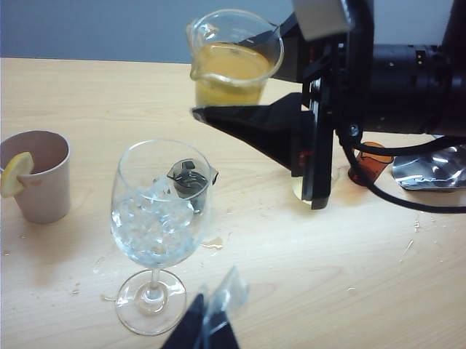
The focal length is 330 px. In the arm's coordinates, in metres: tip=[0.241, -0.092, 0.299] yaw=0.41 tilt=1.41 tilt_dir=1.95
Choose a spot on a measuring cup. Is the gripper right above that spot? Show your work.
Measuring cup: pixel (234, 58)
Where the gripper would land: below the image
Gap right in the image ≈ 0.003 m
Gap up in the image ≈ 0.169 m
Image right, in the arm's axes = (cos(yaw), sin(yaw)) = (cos(0.41), sin(0.41)) = (0.917, 0.399)
Image up, in the arm's axes = (-sin(yaw), cos(yaw)) = (-0.399, 0.917)
Move = gap right · image right + gap up · image up = 0.003 · (0.917, 0.399) + 0.169 · (-0.399, 0.917) = (-0.065, 0.156) m
New position = tip + move = (0.241, -0.092) + (-0.065, 0.156) = (0.176, 0.064) m
Length of the move = √((-0.065)² + 0.156²) = 0.169 m
Lined up (within 0.02 m)? 0.169 ≥ 0.02, so no
